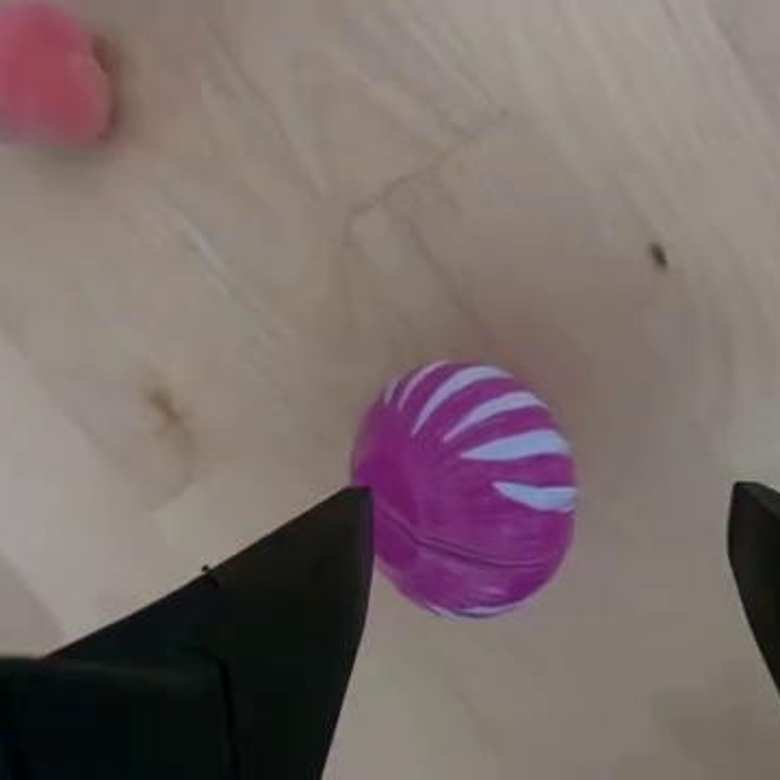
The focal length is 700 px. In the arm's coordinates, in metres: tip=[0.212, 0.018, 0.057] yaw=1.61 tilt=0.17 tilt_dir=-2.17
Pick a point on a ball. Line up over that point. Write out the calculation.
Ball: at (462, 451)
Where the gripper would land: (551, 466)
Gap right in the image ≈ -0.016 m
Gap up in the image ≈ 0.004 m
Image right, in the arm's axes = (cos(yaw), sin(yaw)) = (cos(1.61), sin(1.61)) = (-0.039, 0.999)
Image up, in the arm's axes = (-sin(yaw), cos(yaw)) = (-0.999, -0.039)
Move = gap right × image right + gap up × image up = -0.016 × (-0.039, 0.999) + 0.004 × (-0.999, -0.039) = (-0.003, -0.016) m
Target = tip + move = (0.212, 0.018) + (-0.003, -0.016) = (0.209, 0.002) m
Length of the move = √((-0.003)² + (-0.016)²) = 0.016 m
Lined up before the move (within 0.02 m)? 0.016 < 0.02, so yes
